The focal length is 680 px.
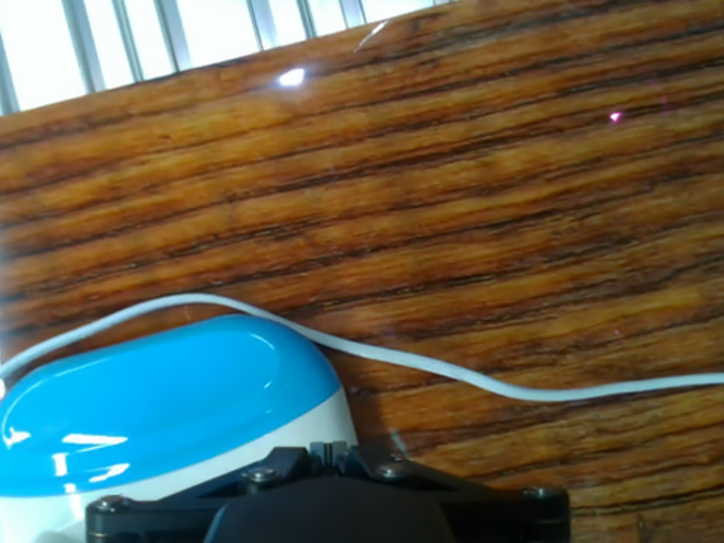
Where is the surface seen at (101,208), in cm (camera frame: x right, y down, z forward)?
(-11.4, -2.7, 29.6)

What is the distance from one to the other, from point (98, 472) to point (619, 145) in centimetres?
25.3

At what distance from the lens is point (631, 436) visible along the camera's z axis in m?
0.299

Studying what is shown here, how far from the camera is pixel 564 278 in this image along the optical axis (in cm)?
29.8

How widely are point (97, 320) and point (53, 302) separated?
0.021 meters

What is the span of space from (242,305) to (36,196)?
10.2cm

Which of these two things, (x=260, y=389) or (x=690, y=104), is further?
(x=690, y=104)

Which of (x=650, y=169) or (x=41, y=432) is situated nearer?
(x=41, y=432)

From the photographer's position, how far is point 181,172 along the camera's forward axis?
0.296 metres

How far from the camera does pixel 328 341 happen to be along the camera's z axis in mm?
295

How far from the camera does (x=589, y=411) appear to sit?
0.299 metres

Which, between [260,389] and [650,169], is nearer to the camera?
[260,389]

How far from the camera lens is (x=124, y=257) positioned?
297mm

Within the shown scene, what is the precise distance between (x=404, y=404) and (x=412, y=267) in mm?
60

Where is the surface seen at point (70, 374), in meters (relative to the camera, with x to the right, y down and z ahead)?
(-0.118, 0.042, 0.273)

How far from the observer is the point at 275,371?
0.272 m

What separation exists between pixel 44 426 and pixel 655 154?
278 mm

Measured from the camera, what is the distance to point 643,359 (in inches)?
11.77

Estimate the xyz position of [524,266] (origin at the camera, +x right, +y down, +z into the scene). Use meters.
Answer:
(0.071, -0.002, 0.299)

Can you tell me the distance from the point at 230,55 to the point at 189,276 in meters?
0.099

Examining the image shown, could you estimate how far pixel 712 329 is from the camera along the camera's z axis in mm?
300
